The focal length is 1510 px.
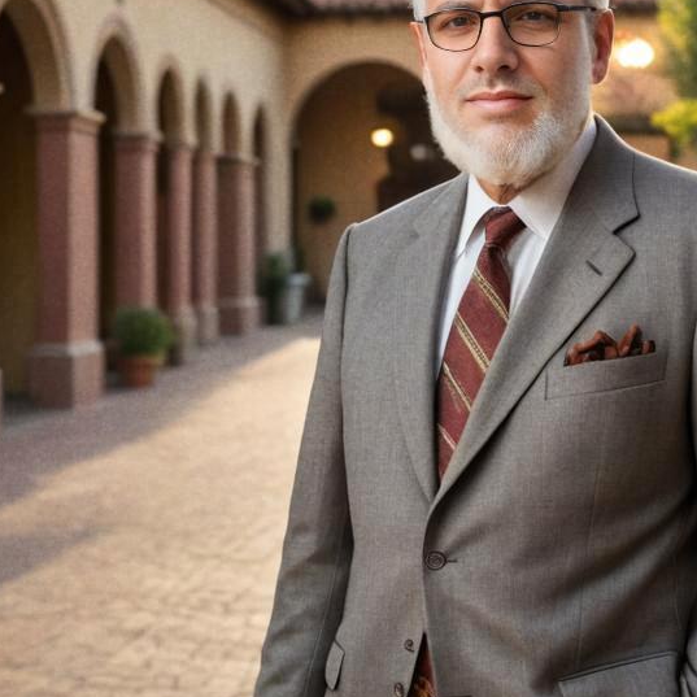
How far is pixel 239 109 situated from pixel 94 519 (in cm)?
1764

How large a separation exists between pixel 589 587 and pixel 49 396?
51.1 feet

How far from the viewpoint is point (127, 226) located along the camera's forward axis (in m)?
20.6

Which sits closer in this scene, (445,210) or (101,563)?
(445,210)

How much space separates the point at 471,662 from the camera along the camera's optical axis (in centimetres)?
197

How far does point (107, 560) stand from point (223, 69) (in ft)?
58.2

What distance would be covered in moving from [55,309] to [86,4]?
3.61 m

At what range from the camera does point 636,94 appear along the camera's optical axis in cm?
3132

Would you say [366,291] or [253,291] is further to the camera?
[253,291]

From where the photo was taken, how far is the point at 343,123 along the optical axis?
36.3m

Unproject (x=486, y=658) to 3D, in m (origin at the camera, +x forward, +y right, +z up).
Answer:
(1.96, 0.18, -0.41)

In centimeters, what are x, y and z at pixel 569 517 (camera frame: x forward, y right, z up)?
(194, 29, -22)

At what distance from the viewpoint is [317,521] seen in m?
2.31

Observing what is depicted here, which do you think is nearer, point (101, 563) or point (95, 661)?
point (95, 661)

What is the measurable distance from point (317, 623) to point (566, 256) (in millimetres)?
695

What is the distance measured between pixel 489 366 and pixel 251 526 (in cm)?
801

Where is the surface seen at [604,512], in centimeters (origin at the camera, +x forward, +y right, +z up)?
(194, 33, -21)

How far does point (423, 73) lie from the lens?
7.63 feet

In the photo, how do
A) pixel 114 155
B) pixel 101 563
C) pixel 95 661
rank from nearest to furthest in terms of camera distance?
pixel 95 661 < pixel 101 563 < pixel 114 155

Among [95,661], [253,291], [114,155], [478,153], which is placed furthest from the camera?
[253,291]

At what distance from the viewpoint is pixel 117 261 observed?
67.9 ft

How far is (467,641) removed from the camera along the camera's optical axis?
1.98 m

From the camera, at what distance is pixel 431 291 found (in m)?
2.19
